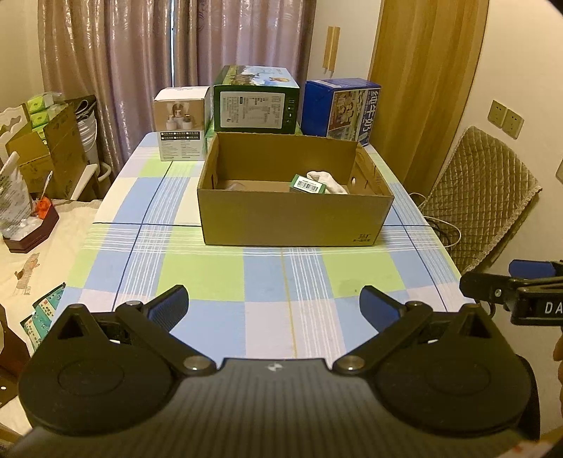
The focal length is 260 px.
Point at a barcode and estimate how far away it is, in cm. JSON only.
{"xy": [308, 185], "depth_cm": 43.2}
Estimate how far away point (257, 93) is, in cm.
55.8
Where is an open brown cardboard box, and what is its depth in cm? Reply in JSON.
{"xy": [296, 218], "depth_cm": 44.7}
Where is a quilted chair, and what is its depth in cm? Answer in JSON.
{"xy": [482, 197], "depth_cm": 75.1}
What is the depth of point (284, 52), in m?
1.359
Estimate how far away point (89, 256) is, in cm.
42.5
